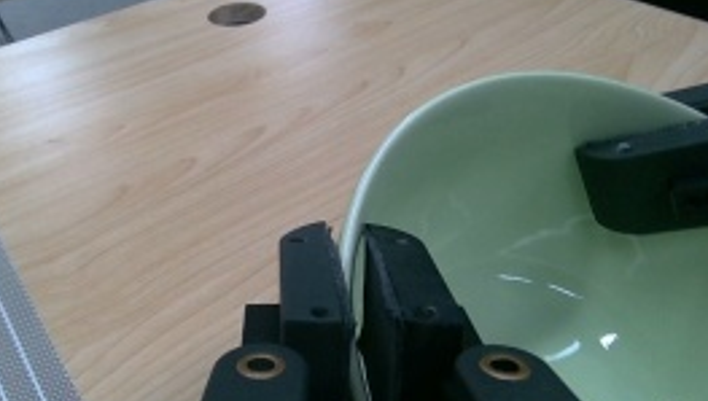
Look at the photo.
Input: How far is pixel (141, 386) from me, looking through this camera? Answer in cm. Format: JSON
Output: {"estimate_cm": 21.9}
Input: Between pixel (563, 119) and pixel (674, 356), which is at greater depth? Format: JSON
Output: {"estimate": "pixel (674, 356)"}
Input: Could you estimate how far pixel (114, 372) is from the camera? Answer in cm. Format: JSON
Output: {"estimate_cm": 22.3}
